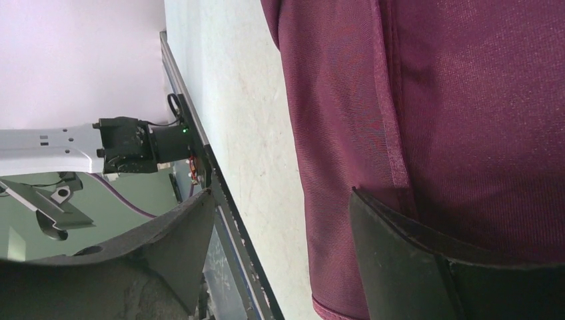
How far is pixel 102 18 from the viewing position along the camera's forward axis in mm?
587

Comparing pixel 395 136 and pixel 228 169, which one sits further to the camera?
pixel 228 169

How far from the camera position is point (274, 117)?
223 millimetres

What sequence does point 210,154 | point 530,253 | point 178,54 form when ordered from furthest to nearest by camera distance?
point 178,54 → point 210,154 → point 530,253

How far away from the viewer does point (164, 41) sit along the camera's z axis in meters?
0.644

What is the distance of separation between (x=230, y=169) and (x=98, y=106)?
567 millimetres

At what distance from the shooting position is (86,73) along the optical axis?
2.146ft

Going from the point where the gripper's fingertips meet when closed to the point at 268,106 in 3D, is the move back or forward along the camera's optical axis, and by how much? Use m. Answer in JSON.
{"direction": "forward", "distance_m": 0.079}

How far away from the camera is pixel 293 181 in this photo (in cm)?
21.7

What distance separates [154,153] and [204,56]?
19.6 cm

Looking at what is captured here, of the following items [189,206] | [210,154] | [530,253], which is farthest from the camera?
[210,154]

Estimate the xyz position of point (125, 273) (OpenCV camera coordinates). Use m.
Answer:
(-0.036, 0.025, 0.064)

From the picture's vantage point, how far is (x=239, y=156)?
323mm

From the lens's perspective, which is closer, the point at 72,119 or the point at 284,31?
the point at 284,31

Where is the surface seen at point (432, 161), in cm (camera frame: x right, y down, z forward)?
(5.5, 0.1, 10.8)

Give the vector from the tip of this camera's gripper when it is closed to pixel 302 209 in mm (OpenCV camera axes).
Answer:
(15, 20, 62)

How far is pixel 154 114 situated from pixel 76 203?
1.912ft

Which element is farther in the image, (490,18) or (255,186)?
(255,186)

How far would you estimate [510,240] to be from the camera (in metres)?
0.090

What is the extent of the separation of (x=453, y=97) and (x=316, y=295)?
13.3 cm

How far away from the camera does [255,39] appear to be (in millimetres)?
225

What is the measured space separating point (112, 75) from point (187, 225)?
729 millimetres

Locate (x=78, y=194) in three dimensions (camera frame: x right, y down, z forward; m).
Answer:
(-0.764, 0.126, 1.051)

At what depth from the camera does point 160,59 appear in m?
0.708

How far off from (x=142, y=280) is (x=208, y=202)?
62 mm

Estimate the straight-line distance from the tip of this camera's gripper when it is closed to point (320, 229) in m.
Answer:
0.036

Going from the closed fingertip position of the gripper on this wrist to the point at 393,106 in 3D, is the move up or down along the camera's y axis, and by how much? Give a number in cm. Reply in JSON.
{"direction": "up", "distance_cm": 3.8}
